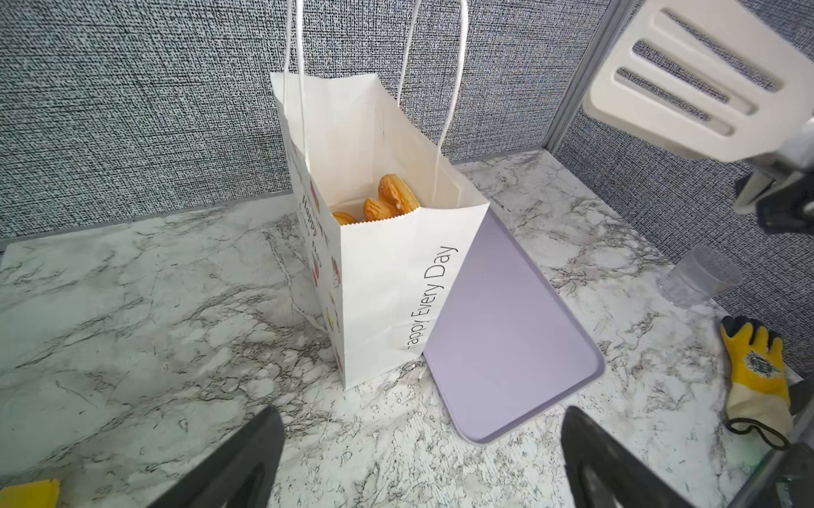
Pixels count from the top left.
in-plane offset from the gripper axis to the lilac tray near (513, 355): 5.7 inches right / 8.8 inches down
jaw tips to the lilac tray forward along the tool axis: 10.3 inches
